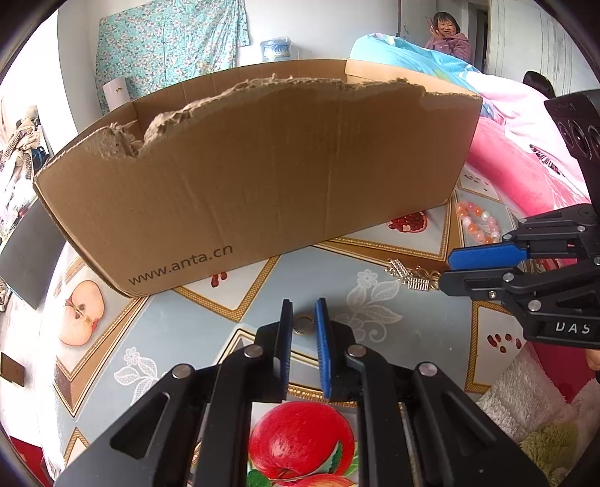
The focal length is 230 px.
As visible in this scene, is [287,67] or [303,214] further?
[287,67]

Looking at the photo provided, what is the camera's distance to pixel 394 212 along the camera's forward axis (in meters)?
0.168

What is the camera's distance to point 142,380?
0.326 feet

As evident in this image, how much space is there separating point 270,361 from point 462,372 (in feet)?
0.366

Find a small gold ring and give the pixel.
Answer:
[303, 324]

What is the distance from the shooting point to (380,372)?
2.57 inches

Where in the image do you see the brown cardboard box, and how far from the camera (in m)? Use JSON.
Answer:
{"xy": [262, 180], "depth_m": 0.108}

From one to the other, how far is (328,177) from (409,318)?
0.095 metres

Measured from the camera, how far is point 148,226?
0.100 metres

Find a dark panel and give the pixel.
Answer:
(26, 255)

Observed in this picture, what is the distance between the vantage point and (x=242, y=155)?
94mm

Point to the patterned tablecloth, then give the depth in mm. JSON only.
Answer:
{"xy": [180, 330], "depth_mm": 123}

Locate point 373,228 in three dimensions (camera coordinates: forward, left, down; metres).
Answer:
(0.171, -0.057, -0.019)

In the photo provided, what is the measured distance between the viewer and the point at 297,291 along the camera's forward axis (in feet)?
0.459

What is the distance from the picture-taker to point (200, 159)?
0.087 meters

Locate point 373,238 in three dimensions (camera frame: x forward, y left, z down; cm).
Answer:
(16.5, -5.4, -1.1)

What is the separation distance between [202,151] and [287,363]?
92mm

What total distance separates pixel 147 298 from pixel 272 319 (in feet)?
0.311

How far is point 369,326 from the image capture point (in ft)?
0.400

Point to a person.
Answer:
[448,36]

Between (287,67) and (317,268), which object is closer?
(317,268)

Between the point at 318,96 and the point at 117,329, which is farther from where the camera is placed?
the point at 117,329
